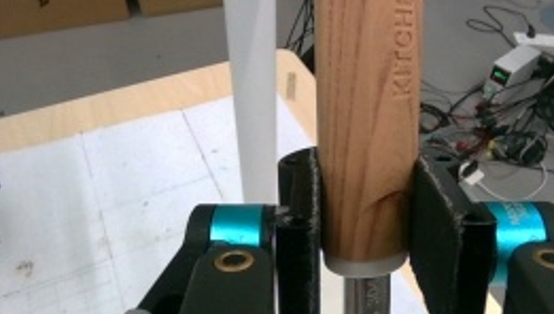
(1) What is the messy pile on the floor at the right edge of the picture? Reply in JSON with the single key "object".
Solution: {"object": "tangled cables"}
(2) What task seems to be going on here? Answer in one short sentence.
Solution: The gripper is holding a kitchen utensil by its wooden handle above a table.
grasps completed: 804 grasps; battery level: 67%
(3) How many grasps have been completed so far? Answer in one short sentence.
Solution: So far, 804 grasps have been completed.
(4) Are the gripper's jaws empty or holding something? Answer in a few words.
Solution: Holding something
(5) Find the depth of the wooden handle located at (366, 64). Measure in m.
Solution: about 0.09 m
